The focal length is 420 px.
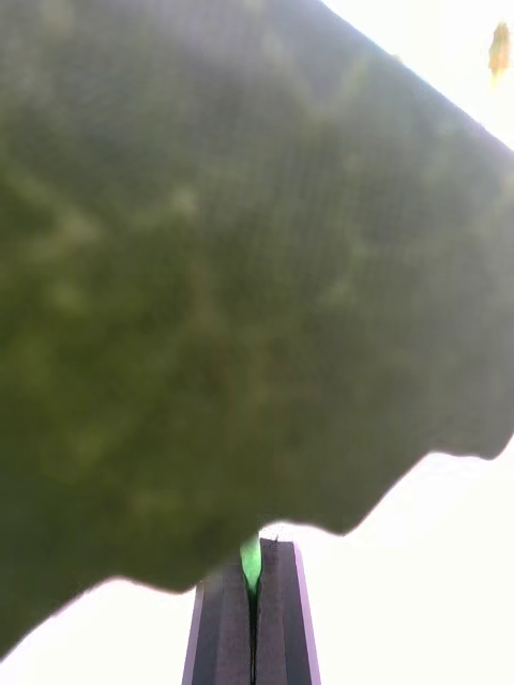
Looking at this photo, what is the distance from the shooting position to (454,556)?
240 millimetres

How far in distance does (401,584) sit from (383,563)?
0.047 ft

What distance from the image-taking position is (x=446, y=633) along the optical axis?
234 millimetres

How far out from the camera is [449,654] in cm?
23.1

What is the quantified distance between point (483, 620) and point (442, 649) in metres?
0.028

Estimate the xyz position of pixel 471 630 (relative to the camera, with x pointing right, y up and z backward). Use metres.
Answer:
(0.120, -0.160, -0.230)

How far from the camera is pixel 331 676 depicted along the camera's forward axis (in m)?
0.246

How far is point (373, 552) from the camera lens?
0.830ft

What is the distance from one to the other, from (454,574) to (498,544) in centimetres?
3.0

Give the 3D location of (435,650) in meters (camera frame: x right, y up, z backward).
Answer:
(0.102, -0.174, -0.234)

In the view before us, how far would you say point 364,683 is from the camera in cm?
24.1

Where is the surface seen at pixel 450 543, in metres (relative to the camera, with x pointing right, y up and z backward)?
(0.114, -0.117, -0.242)

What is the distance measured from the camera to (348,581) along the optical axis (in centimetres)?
25.5

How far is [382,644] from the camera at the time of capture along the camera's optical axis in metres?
0.242

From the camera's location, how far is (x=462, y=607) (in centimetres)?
23.4
